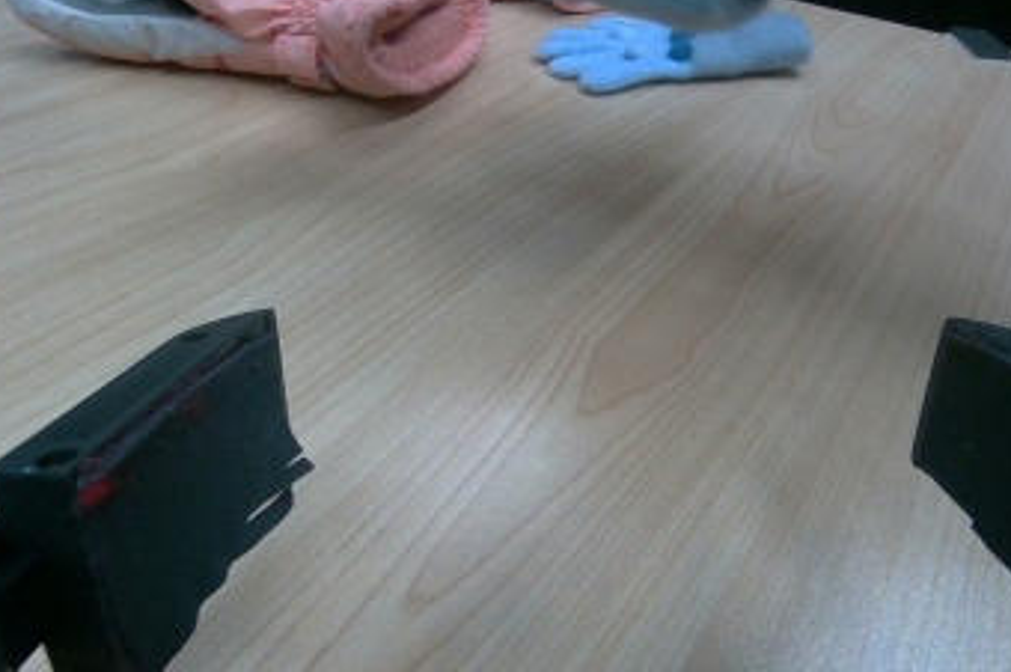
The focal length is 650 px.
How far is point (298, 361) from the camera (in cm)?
16.8
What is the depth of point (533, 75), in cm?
31.2
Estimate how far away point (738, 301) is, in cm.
19.3
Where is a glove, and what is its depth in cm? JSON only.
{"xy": [622, 55], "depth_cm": 31.5}
